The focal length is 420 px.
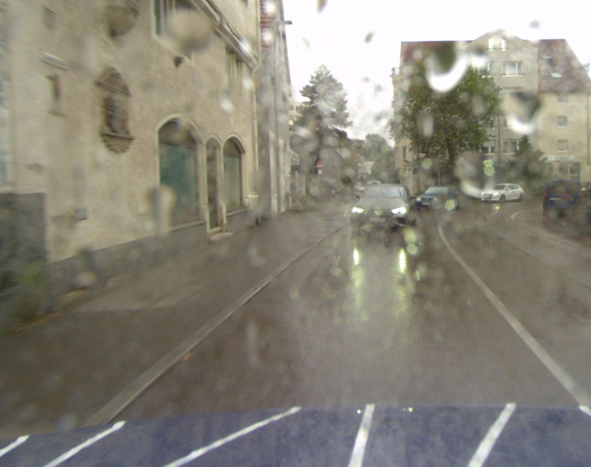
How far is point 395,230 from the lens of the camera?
13.4m

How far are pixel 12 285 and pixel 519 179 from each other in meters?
39.3

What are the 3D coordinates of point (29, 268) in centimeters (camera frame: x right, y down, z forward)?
(-279, 34, 523)

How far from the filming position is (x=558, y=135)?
40.2m

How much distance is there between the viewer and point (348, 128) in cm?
5433

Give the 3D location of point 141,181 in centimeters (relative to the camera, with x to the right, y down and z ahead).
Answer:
(-240, -89, 736)

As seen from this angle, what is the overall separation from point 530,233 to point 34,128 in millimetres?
12152

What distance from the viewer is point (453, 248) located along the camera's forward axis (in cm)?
963

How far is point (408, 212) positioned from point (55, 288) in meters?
10.1

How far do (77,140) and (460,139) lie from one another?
36251 millimetres

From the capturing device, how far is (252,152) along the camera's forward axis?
1417cm

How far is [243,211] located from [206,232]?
11.5 ft

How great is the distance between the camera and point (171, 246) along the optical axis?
27.9 ft

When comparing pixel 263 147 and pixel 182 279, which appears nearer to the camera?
pixel 182 279

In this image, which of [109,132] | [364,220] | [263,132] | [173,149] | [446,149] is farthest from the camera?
[446,149]

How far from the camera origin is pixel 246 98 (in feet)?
44.5

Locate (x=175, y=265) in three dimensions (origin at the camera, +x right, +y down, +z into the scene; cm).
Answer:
(-215, 57, 858)

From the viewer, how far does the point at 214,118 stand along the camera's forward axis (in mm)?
10703

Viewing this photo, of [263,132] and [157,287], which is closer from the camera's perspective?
[157,287]

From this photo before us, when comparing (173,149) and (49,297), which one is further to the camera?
(173,149)

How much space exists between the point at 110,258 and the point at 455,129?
110ft

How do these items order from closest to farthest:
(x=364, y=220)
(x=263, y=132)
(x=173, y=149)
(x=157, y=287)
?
(x=157, y=287), (x=173, y=149), (x=364, y=220), (x=263, y=132)

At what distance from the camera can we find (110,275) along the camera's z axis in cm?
659
